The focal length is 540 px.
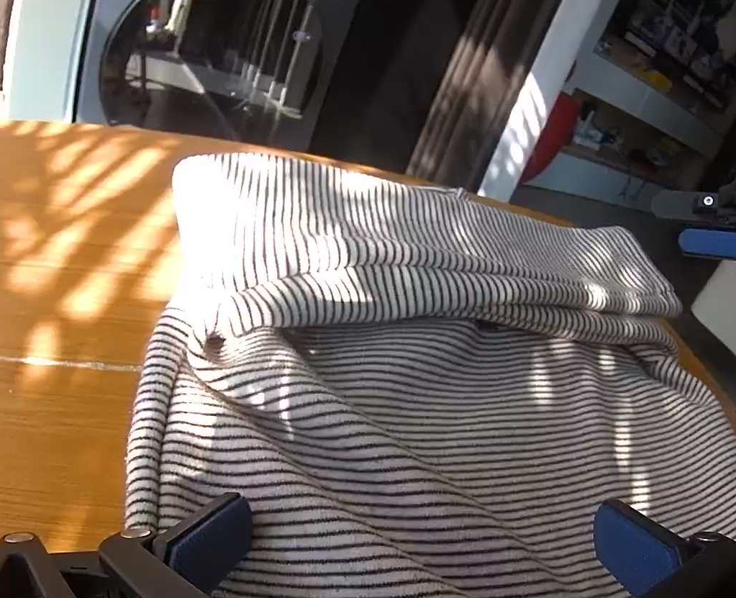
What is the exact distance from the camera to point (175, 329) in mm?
192

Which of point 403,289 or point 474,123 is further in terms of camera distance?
point 474,123

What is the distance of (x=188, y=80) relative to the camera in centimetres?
111.7

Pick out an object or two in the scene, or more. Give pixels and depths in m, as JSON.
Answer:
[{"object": "black-and-white striped garment", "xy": [405, 359], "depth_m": 0.221}]

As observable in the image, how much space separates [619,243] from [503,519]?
242mm

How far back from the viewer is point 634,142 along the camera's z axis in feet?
9.58

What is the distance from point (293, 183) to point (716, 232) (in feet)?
0.79

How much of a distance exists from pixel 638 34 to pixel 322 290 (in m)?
2.85

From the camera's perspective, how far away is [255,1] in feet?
3.50

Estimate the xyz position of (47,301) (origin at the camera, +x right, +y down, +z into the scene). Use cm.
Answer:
(-14.1, -0.3, 20.8)

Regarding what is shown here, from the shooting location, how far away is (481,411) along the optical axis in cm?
21.6

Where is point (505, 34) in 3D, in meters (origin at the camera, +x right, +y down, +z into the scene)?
(0.336, -0.702, 1.264)

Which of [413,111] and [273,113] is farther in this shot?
[413,111]

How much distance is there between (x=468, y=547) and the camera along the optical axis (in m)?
0.15

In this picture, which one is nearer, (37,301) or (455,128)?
(37,301)

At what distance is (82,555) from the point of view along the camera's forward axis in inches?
3.42

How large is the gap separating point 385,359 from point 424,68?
137.0 cm

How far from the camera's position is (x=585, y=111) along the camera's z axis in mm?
2733
